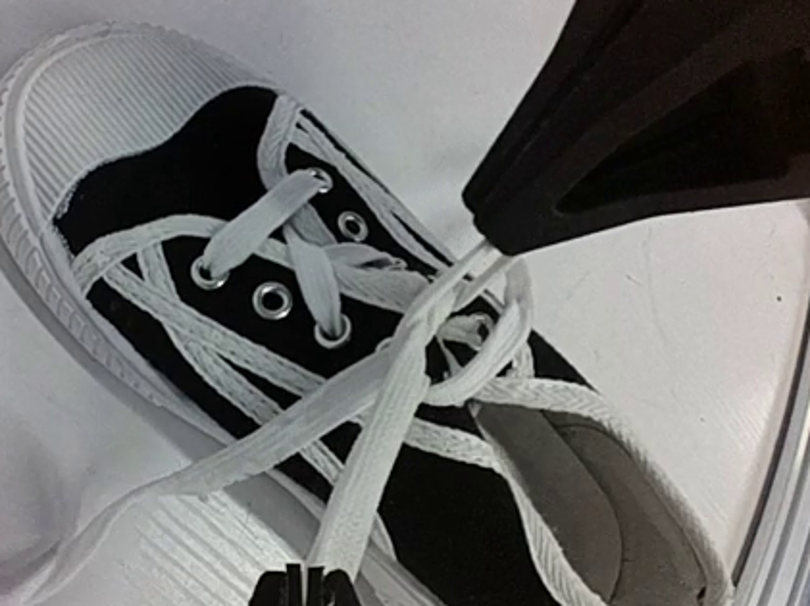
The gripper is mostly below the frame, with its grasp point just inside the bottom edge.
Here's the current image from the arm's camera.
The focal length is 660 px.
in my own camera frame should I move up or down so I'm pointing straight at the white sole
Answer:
down
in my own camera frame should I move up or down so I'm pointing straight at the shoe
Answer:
up
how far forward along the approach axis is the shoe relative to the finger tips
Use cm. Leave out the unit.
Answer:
7.9
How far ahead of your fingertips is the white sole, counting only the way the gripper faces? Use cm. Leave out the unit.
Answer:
3.5
